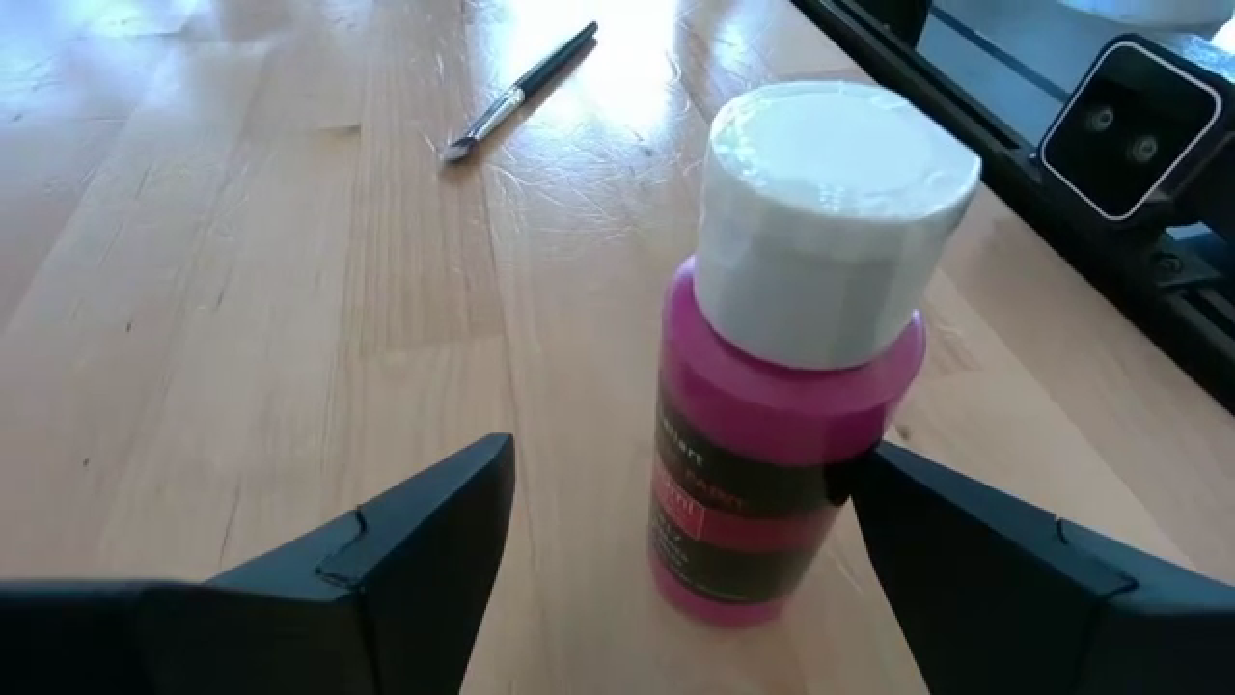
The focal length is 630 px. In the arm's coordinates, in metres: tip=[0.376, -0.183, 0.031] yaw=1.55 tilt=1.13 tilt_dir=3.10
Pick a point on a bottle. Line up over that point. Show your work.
Bottle: at (792, 348)
Going straight down, the gripper lands at: (681, 462)
Gap right in the image ≈ 0.007 m
Gap up in the image ≈ -0.014 m (as if seen from straight overhead; perspective puts the point's pixel above the landing spot)
Image right, in the arm's axes = (cos(yaw), sin(yaw)) = (cos(1.55), sin(1.55)) = (0.021, 1.000)
Image up, in the arm's axes = (-sin(yaw), cos(yaw)) = (-1.000, 0.021)
Move = gap right · image right + gap up · image up = 0.007 · (0.021, 1.000) + (-0.014) · (-1.000, 0.021) = (0.014, 0.007) m
Goal = tip + move = (0.376, -0.183) + (0.014, 0.007) = (0.390, -0.176) m
Distance to move = √(0.014² + 0.007²) = 0.016 m
Lined up before the move (within 0.02 m)? 0.016 < 0.02, so yes
